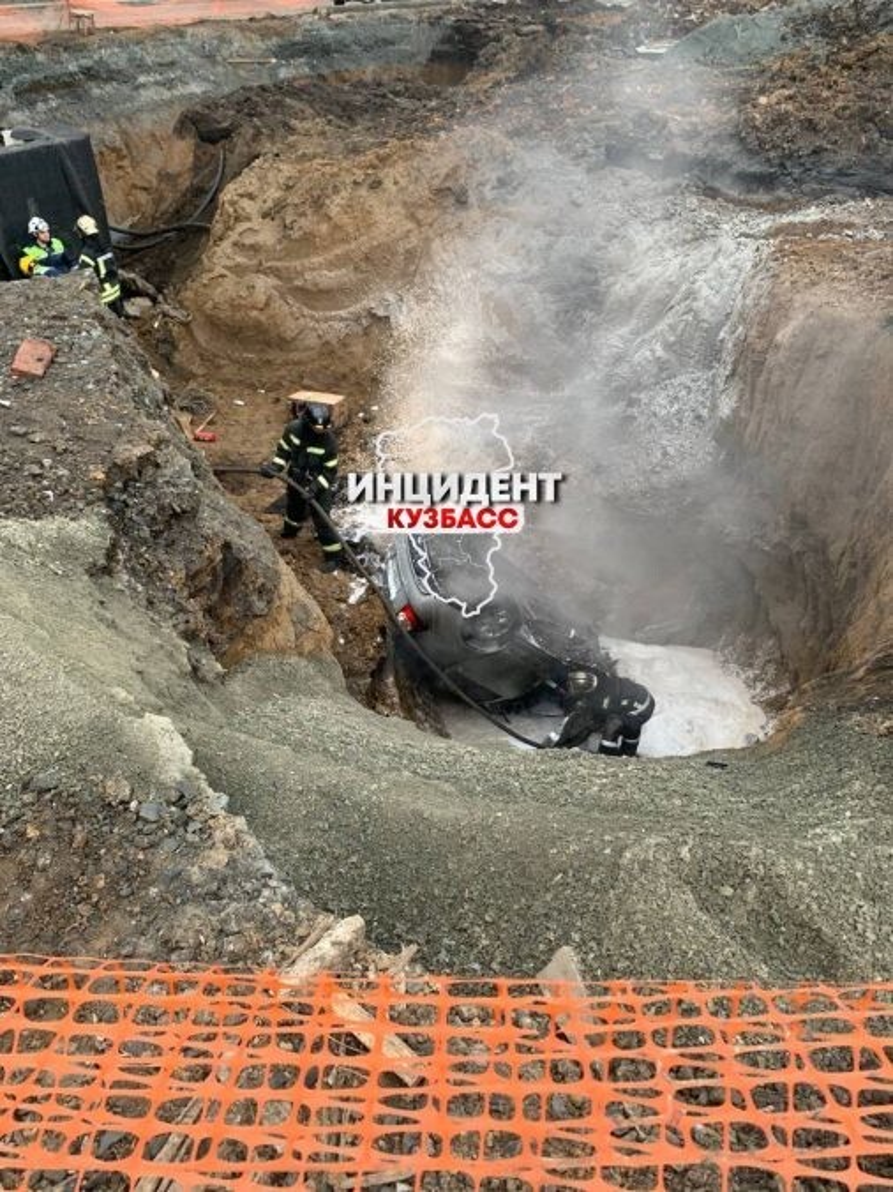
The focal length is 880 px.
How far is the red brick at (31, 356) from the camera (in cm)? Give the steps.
Endpoints: (13, 358), (54, 358)
Real size ≈ 33.4 cm
Size in the image = 54 − 13 = 41 px
Distance = focal length × real size ÷ size in the image = 880 × 33.4 ÷ 41 = 716.9 cm
